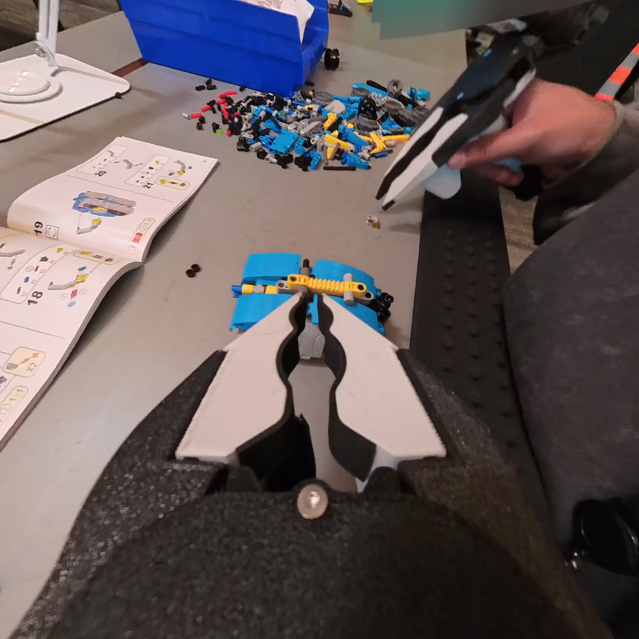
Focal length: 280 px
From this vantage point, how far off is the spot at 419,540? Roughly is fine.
Roughly 5 cm.
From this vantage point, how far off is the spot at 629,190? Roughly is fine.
Roughly 19 cm.
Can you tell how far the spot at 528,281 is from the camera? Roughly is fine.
Roughly 24 cm.
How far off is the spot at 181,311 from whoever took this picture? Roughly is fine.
Roughly 24 cm.
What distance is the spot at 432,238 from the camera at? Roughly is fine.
Roughly 31 cm.
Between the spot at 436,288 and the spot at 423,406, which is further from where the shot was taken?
The spot at 436,288.
